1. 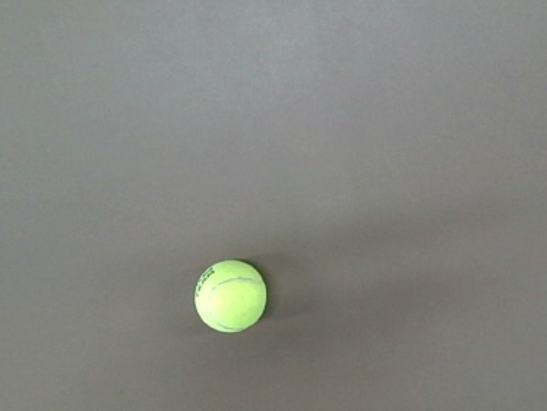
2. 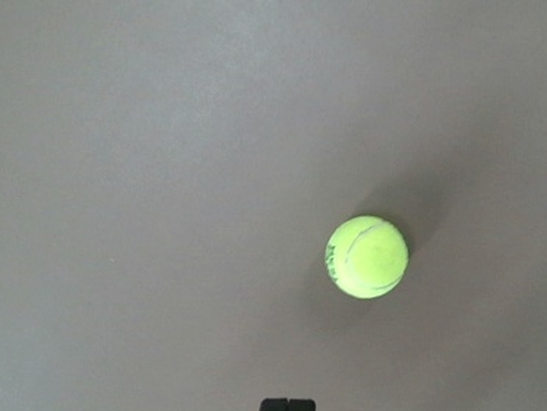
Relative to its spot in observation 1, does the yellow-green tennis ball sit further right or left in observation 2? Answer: right
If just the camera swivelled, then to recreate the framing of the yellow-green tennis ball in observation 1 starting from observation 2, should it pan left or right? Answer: right
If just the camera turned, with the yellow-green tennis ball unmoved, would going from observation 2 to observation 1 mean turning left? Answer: no
